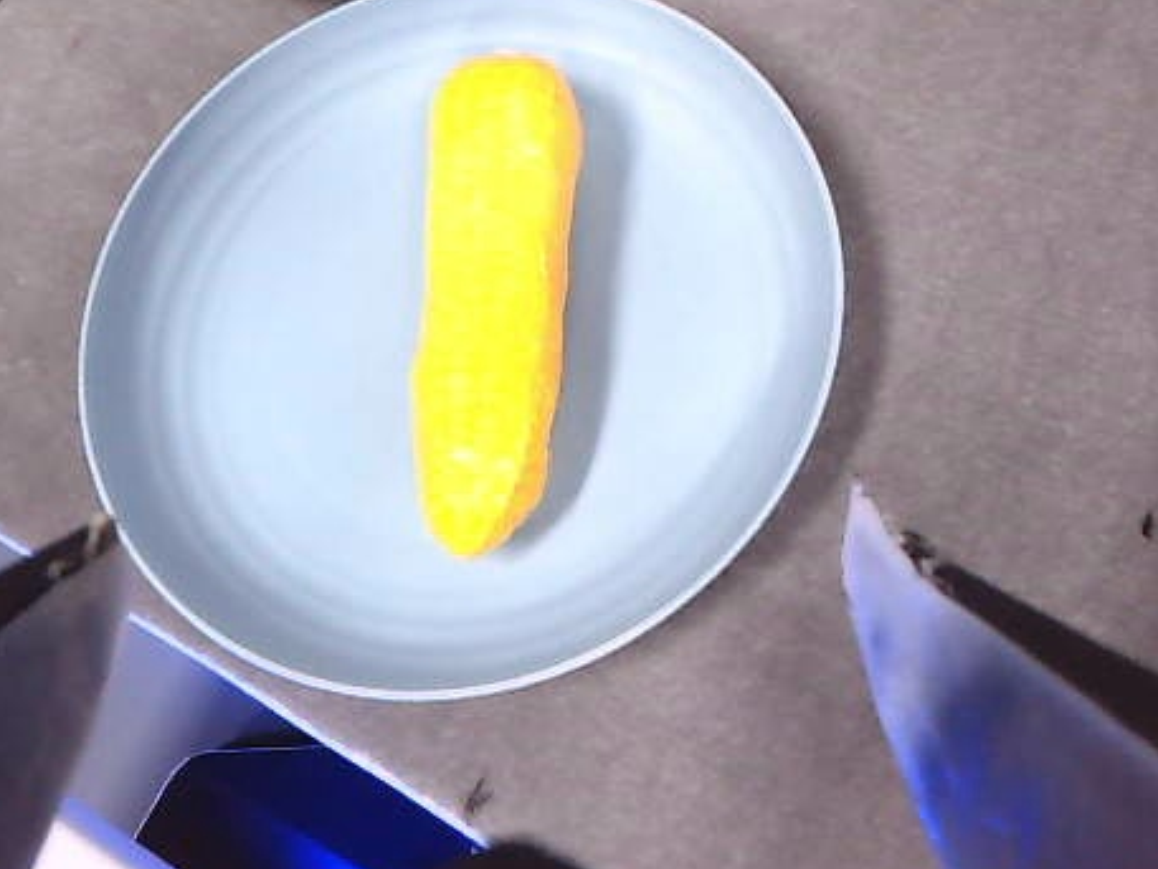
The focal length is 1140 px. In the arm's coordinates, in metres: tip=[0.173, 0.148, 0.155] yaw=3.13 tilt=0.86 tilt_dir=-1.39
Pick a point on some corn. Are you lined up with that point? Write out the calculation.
Corn: pixel (495, 302)
Going straight down, the gripper lands at: (625, 727)
Gap right in the image: about -0.023 m
Gap up in the image: about 0.093 m
Image right, in the arm's axes = (cos(yaw), sin(yaw)) = (cos(3.13), sin(3.13)) = (-1.000, 0.012)
Image up, in the arm's axes = (-sin(yaw), cos(yaw)) = (-0.012, -1.000)
Move = gap right * image right + gap up * image up = -0.023 * (-1.000, 0.012) + 0.093 * (-0.012, -1.000) = (0.022, -0.093) m
Target = tip + move = (0.173, 0.148) + (0.022, -0.093) = (0.195, 0.055) m
Distance to move = sqrt(0.022^2 + (-0.093)^2) = 0.096 m
Lined up (within 0.02 m)? 0.096 >= 0.02, so no
